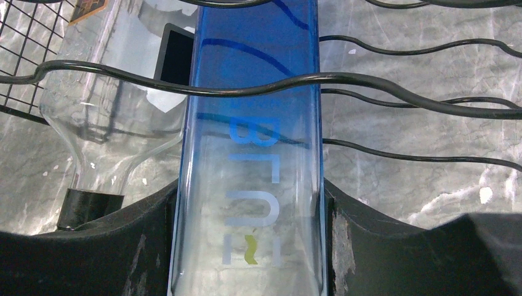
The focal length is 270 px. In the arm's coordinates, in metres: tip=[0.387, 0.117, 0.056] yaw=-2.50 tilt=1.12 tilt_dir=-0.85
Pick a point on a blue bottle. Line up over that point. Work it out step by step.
Blue bottle: at (255, 123)
Where the gripper would land: (255, 180)
Offset right in the image ≈ 0.009 m
Offset up in the image ≈ 0.018 m
Image right, in the arm's axes = (cos(yaw), sin(yaw)) = (cos(-2.50), sin(-2.50)) = (-0.801, -0.598)
Image up, in the arm's axes = (-sin(yaw), cos(yaw)) = (0.598, -0.801)
Move = offset right × image right + offset up × image up = 0.009 × (-0.801, -0.598) + 0.018 × (0.598, -0.801) = (0.004, -0.020) m
Goal = tip + move = (0.387, 0.117) + (0.004, -0.020) = (0.391, 0.097) m
Length of the move = √(0.004² + (-0.020)²) = 0.02040 m
Lined up before moving (within 0.02 m)? 0.02040 ≥ 0.02, so no
